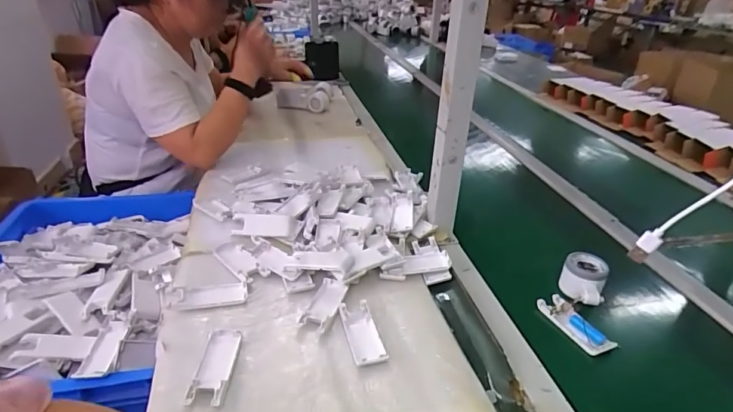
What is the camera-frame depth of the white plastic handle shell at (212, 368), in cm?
50.6
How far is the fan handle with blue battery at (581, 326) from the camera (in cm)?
60.8
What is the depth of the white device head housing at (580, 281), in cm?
65.7
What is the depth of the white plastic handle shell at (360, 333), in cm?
56.5
